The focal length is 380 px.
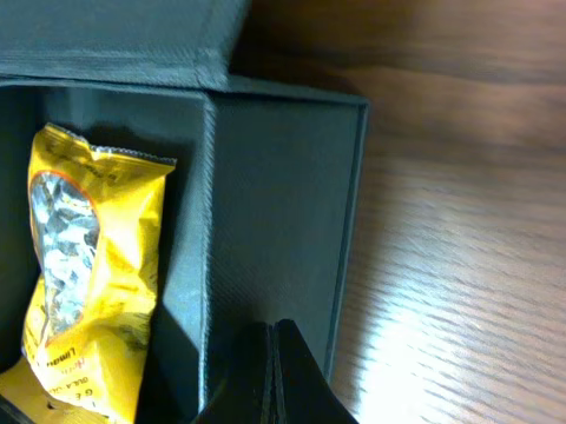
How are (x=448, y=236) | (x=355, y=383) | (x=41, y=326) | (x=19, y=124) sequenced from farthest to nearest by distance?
1. (x=19, y=124)
2. (x=41, y=326)
3. (x=355, y=383)
4. (x=448, y=236)

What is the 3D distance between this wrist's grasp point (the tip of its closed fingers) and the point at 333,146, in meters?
0.06

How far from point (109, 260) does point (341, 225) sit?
0.09 metres

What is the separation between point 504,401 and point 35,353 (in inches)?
7.66

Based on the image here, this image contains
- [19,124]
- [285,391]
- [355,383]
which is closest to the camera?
[285,391]

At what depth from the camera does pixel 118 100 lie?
17.6cm

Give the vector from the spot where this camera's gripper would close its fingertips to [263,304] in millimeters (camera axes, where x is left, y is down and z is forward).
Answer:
(1, -11, 4)

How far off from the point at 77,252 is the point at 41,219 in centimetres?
2.6

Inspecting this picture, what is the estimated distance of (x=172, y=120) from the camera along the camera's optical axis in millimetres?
162

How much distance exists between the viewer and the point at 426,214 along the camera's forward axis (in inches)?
5.04

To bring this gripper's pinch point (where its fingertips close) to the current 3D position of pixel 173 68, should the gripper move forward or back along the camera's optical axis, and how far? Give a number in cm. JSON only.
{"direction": "back", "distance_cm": 2.4}

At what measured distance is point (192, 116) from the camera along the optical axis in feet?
0.51

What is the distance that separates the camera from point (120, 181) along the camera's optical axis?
0.500 ft

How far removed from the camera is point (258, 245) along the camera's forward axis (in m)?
0.09

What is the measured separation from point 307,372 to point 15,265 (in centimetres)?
21.9

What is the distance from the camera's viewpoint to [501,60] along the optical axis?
109 mm

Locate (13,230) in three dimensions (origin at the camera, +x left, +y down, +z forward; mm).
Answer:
(153, 10, 210)

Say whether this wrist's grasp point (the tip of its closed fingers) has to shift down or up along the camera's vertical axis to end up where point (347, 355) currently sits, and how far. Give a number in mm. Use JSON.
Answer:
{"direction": "down", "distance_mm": 23}

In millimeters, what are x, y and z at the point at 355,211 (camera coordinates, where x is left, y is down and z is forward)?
(-26, 0, 137)

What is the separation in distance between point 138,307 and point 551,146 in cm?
15.7

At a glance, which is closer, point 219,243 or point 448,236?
point 219,243

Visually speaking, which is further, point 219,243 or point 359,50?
point 359,50

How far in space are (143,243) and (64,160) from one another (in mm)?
57

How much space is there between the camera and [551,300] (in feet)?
0.38

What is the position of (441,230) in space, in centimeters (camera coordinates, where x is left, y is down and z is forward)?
(-5.2, 0.6, 12.7)

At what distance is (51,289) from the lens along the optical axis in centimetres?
17.1

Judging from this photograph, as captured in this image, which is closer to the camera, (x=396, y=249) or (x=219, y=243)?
(x=219, y=243)
